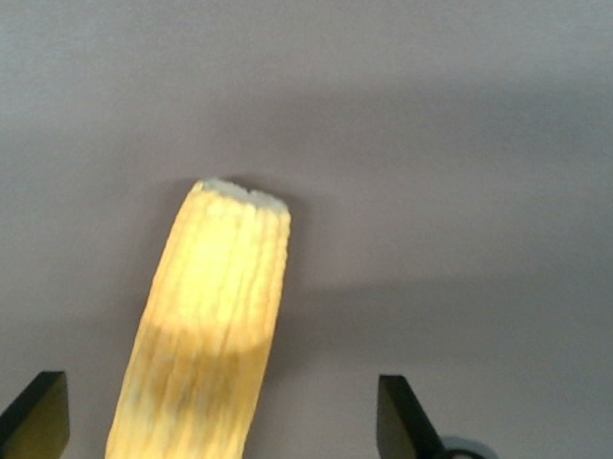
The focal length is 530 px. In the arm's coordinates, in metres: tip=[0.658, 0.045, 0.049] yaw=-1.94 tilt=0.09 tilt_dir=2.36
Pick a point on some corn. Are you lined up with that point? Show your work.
Corn: at (211, 331)
Spot straight below the gripper: (230, 367)
Error right in the picture ≈ -0.005 m
Error up in the picture ≈ 0.014 m
Picture right, in the arm's axes = (cos(yaw), sin(yaw)) = (cos(-1.94), sin(-1.94)) = (-0.361, -0.933)
Picture up, in the arm's axes = (-sin(yaw), cos(yaw)) = (0.933, -0.361)
Move = error right × picture right + error up × picture up = -0.005 × (-0.361, -0.933) + 0.014 × (0.933, -0.361) = (0.015, 0.000) m
Target = tip + move = (0.658, 0.045) + (0.015, 0.000) = (0.673, 0.045) m
Length of the move = √(0.015² + 0.000²) = 0.015 m
Lined up (within 0.02 m)? 0.015 < 0.02, so yes
